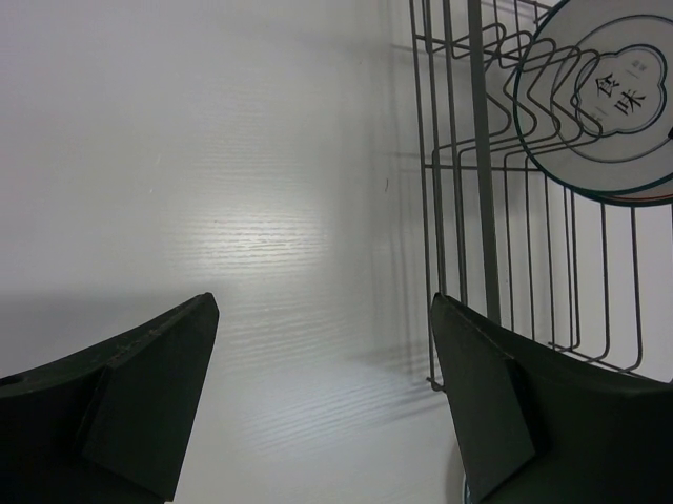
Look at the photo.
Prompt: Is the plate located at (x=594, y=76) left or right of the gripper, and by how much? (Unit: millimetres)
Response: Right by 236 mm.

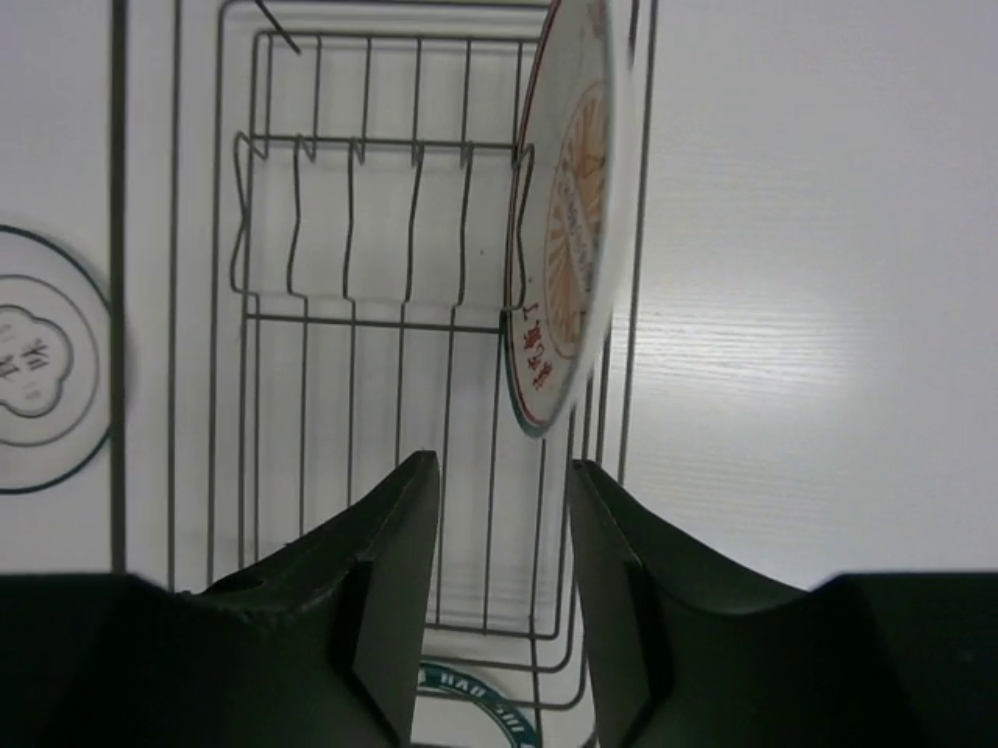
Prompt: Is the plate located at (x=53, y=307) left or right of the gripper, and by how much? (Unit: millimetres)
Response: Left by 304 mm.

